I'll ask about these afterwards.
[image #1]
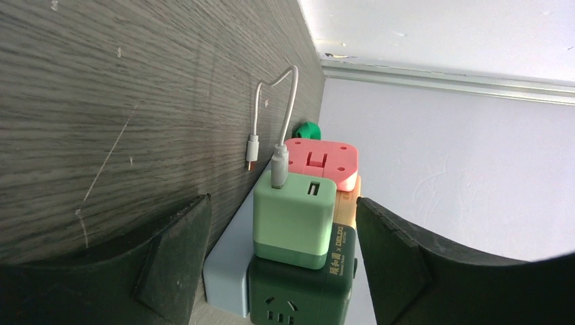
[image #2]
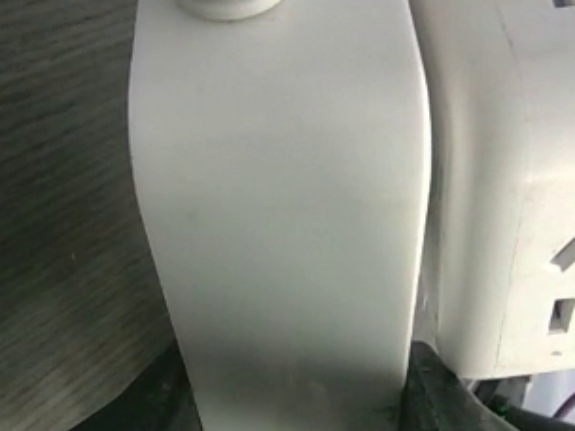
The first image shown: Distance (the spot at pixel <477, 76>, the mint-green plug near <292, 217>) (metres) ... 0.59
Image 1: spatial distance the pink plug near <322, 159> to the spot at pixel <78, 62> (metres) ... 0.18
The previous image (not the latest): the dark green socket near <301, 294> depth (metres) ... 0.16
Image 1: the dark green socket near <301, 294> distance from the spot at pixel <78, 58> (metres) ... 0.14
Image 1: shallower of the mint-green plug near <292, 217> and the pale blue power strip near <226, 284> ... mint-green plug
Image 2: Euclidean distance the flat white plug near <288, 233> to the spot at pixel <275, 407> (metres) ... 0.04
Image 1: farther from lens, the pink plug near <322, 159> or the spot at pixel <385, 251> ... pink plug near <322, 159>
